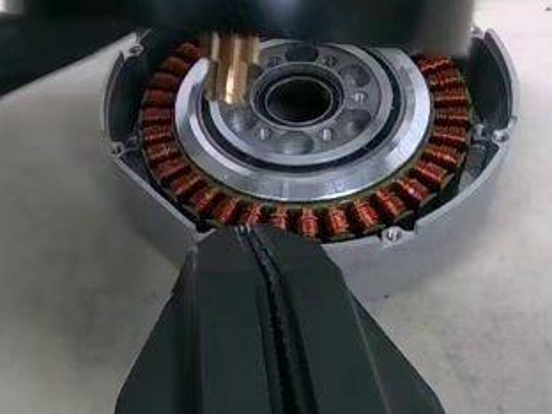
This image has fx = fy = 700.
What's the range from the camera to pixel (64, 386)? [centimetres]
14.7 centimetres or so.
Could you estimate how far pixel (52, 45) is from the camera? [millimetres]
Roughly 99 millimetres.
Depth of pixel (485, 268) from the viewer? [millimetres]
It's 162 millimetres away.
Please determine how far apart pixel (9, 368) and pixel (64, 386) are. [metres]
Best guess: 0.014 metres.
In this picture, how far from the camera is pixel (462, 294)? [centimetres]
Depth: 15.9 centimetres.
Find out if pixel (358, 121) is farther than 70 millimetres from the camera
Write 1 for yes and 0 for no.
1
